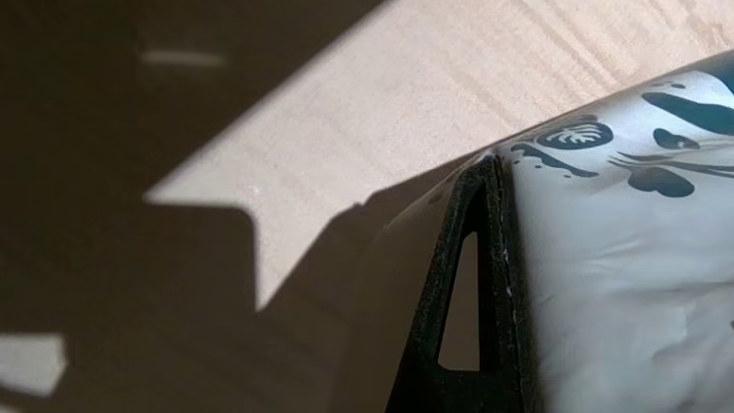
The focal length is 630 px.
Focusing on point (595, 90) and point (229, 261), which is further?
point (595, 90)

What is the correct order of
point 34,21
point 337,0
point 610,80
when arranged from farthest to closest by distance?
point 610,80 → point 337,0 → point 34,21

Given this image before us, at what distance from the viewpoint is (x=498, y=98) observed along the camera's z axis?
0.745 feet

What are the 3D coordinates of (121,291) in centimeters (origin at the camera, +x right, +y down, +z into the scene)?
(-6.9, 2.4, 19.2)

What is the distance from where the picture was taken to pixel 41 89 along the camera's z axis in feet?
0.630

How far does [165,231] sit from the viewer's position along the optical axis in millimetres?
196

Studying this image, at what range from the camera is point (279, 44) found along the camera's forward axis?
0.210 metres

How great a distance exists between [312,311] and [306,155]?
0.163 ft

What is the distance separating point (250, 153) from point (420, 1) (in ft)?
0.266

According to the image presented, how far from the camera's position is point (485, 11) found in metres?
0.230

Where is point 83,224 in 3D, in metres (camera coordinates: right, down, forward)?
(-0.080, 0.005, 0.191)

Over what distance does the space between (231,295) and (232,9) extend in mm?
90

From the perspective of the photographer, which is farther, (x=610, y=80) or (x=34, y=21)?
(x=610, y=80)

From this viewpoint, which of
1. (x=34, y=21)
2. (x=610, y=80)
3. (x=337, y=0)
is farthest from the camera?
(x=610, y=80)

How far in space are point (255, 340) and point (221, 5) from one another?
10.6cm

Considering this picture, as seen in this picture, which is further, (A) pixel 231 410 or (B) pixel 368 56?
(B) pixel 368 56

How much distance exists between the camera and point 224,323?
0.197 metres

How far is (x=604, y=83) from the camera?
0.239 m

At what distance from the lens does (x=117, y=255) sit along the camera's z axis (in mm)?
193

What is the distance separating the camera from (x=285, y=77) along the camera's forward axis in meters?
0.210

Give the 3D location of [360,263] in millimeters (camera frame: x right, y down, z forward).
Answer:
(-1, 19, 209)

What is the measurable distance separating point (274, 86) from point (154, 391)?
3.88 inches
